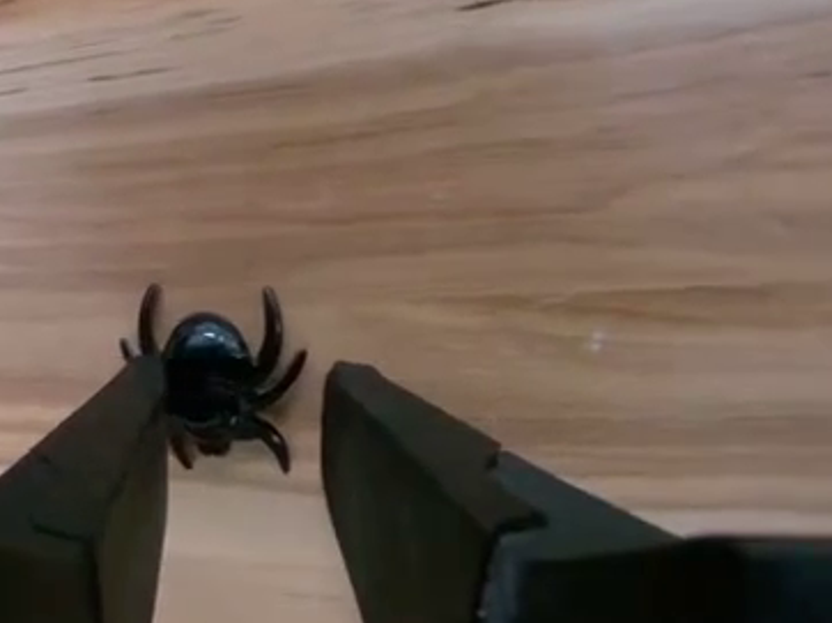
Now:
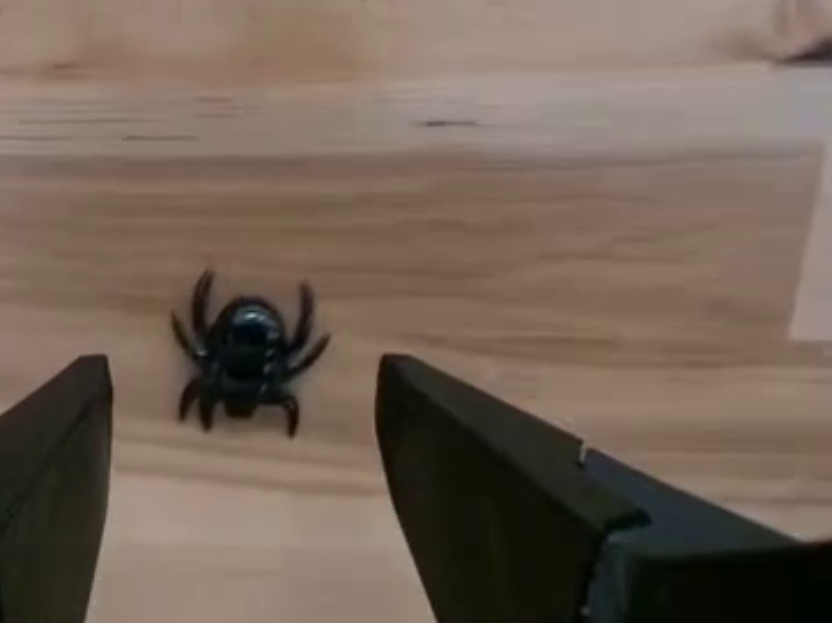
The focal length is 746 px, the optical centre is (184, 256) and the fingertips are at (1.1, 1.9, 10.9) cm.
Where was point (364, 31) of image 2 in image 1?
out of view
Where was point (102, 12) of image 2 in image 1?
out of view
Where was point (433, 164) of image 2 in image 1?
[473, 64]
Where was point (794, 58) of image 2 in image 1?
out of view
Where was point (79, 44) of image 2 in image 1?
out of view
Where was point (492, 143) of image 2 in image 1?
[552, 24]
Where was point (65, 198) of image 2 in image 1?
[36, 162]
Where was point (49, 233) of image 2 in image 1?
[26, 205]
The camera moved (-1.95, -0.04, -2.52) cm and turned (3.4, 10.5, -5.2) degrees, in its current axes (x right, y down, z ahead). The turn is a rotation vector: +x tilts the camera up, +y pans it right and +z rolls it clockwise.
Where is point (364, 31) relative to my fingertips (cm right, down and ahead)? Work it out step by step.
Same point in image 1: out of view, so can't triangulate
Depth ≈ 11.5 cm
Right of the camera = (x - centre x) × depth / focal length = (364 - 184) × 11.5 / 746 = 2.8 cm
Down from the camera = (y - centre y) × depth / focal length = (31 - 256) × 11.5 / 746 = -3.5 cm
From the fingertips = (right, down, depth) - fingertips = (2.8, -3.5, 11.5) - (1.1, 1.9, 10.9) = (1.7, -5.4, 0.6) cm
Between the fingers? no
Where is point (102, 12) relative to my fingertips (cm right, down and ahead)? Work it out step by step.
Same point in image 1: out of view, so can't triangulate
Depth ≈ 12.0 cm
Right of the camera = (x - centre x) × depth / focal length = (102 - 184) × 12.0 / 746 = -1.3 cm
Down from the camera = (y - centre y) × depth / focal length = (12 - 256) × 12.0 / 746 = -3.9 cm
From the fingertips = (right, down, depth) - fingertips = (-1.3, -3.9, 12.0) - (1.1, 1.9, 10.9) = (-2.4, -5.8, 1.1) cm
Between the fingers? no
